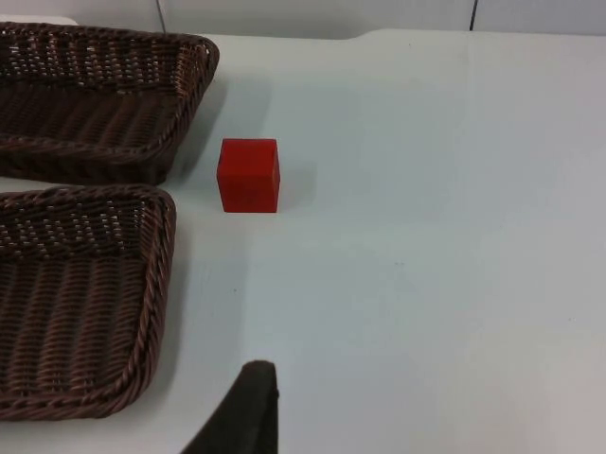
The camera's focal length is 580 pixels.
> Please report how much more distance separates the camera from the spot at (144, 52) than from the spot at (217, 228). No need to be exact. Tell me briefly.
By about 4 in.
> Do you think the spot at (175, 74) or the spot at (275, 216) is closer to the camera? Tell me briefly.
Looks like the spot at (275, 216).
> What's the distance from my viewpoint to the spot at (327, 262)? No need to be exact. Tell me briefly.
Close to 19 in.
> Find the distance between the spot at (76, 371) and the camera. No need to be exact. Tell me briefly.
17 in from the camera.
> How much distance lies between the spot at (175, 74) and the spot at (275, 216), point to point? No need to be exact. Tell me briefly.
I get 8 in.
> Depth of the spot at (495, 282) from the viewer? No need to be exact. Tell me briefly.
That's 18 in.
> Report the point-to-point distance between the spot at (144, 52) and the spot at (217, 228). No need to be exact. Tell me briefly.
About 9 in, straight-line.
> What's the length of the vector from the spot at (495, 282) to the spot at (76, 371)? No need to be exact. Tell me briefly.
13 in or so.
